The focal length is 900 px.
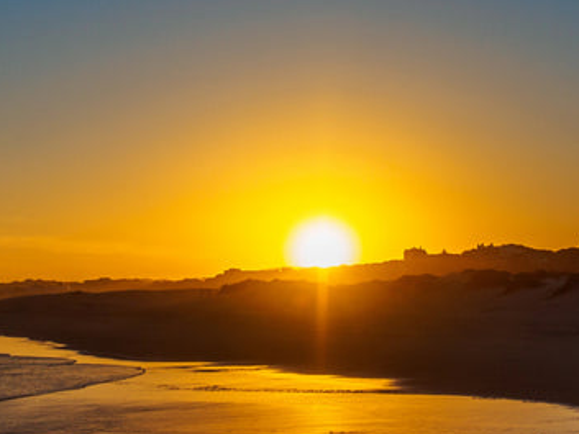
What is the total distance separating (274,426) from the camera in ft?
47.6

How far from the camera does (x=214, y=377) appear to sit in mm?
23408

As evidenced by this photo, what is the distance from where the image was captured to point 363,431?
1389 cm

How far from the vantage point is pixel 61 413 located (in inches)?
651

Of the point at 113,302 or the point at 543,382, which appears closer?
the point at 543,382

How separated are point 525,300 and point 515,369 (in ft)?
87.1

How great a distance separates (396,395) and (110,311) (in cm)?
5079

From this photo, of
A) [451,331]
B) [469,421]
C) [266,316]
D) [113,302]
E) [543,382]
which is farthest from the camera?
[113,302]

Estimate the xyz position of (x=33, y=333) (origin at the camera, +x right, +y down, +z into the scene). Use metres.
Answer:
(-14.14, 6.51, 50.06)

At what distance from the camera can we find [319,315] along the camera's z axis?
50.0m

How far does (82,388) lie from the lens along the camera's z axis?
2091 centimetres

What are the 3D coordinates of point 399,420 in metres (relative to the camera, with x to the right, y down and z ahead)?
(1.87, 3.47, 15.06)

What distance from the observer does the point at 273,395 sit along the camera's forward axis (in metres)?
19.1

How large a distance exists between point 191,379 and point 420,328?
1885 cm

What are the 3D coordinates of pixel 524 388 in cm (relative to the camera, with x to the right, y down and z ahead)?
(515, 379, 1936)

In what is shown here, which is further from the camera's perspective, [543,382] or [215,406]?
[543,382]

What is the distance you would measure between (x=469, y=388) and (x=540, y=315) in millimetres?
25126

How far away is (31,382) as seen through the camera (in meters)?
22.7

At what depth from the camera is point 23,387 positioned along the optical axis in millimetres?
21529

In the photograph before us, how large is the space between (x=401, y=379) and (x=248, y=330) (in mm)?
21771

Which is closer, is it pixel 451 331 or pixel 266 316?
pixel 451 331

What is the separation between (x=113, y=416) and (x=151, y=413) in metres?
0.72

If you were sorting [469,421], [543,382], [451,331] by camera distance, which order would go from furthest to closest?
[451,331], [543,382], [469,421]
